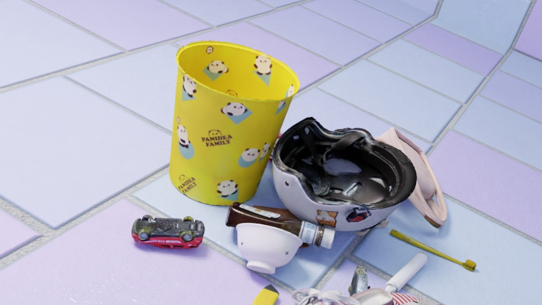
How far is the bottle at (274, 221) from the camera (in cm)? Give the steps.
Opposite edges: (228, 209), (333, 238)
Actual size parallel to the image plane ≈ 19.9 cm
Size in the image = √((333 − 228)² + (238 − 209)²) = 109 px
Focal length ≈ 590 px
Depth = focal length × actual size ÷ size in the image = 590 × 19.9 ÷ 109 = 107.7 cm
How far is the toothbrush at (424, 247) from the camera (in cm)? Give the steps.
Opposite edges: (390, 230), (476, 268)
Actual size parallel to the image plane ≈ 19.5 cm
Size in the image = √((476 − 390)² + (268 − 230)²) = 94 px
Depth = focal length × actual size ÷ size in the image = 590 × 19.5 ÷ 94 = 122.4 cm
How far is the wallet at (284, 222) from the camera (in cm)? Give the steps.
Opposite edges: (253, 206), (310, 244)
Actual size parallel to the image plane ≈ 13.3 cm
Size in the image = √((310 − 253)² + (244 − 206)²) = 69 px
Depth = focal length × actual size ÷ size in the image = 590 × 13.3 ÷ 69 = 113.7 cm
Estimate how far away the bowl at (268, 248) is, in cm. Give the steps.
Opposite edges: (236, 242), (302, 242)
Actual size parallel to the image plane ≈ 11.3 cm
Size in the image = 302 − 236 = 66 px
Depth = focal length × actual size ÷ size in the image = 590 × 11.3 ÷ 66 = 101.0 cm
